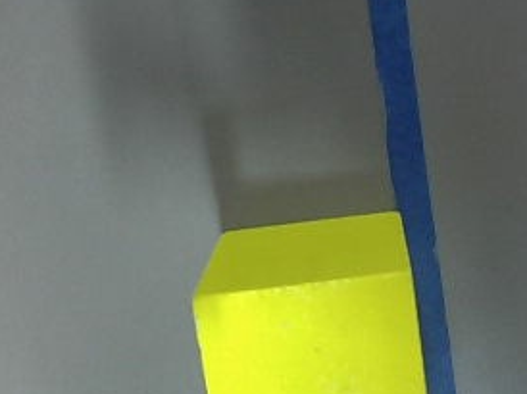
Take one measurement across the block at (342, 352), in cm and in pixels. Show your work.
Physical size: about 4.8 cm
Edge pixels: (205, 369), (418, 344)
Size in the image = sqrt((418 - 205)^2 + (369 - 344)^2) = 214 px
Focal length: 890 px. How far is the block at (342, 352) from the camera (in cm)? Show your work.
Distance = focal length * physical size / size in the image = 890 * 4.8 / 214 = 20.0 cm
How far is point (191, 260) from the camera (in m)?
0.245
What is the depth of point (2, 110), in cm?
23.6
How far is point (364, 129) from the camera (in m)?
0.240
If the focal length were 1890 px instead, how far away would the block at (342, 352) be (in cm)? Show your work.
Distance = focal length * physical size / size in the image = 1890 * 4.8 / 214 = 42.4 cm
